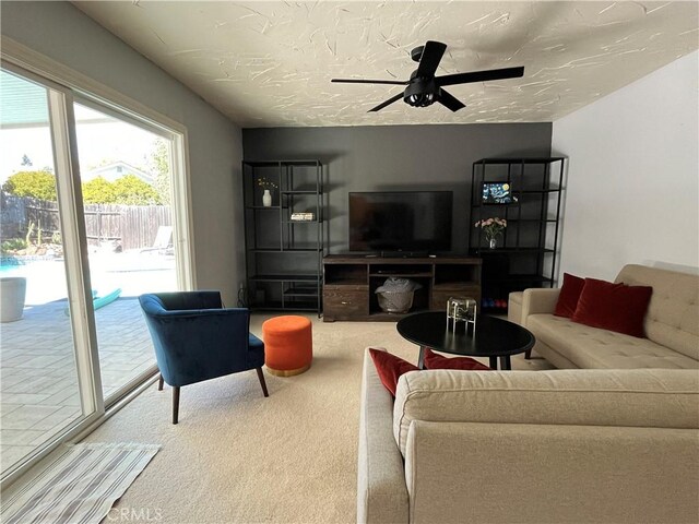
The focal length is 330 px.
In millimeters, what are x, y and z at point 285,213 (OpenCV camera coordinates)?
(-863, -656, 4504)

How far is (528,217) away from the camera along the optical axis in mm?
4449

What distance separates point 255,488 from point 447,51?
2.93 metres

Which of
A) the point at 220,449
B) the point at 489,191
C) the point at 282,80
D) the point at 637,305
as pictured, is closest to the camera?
the point at 220,449

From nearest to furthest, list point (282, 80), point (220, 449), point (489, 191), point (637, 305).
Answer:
1. point (220, 449)
2. point (637, 305)
3. point (282, 80)
4. point (489, 191)

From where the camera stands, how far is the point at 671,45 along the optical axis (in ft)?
7.49

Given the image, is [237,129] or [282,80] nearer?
[282,80]

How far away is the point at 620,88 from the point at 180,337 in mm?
4185

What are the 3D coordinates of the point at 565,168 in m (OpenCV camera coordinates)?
(2.62, -1.14, 4.05)

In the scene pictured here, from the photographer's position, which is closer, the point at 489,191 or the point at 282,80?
the point at 282,80

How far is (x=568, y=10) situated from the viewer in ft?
6.20

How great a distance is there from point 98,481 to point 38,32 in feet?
7.34

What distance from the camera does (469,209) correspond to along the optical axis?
443cm

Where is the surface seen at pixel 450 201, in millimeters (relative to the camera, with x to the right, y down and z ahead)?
(1237, -742, 4082)

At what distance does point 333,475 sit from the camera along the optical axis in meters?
1.65

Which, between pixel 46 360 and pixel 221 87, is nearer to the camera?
pixel 46 360

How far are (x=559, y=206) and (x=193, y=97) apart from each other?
4288mm

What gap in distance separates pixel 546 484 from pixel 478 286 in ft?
10.7

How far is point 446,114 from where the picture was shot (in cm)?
388

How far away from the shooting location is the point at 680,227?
250 cm

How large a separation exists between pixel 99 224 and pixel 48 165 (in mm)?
596

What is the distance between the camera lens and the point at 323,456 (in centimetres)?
178

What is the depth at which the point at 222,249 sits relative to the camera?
151 inches
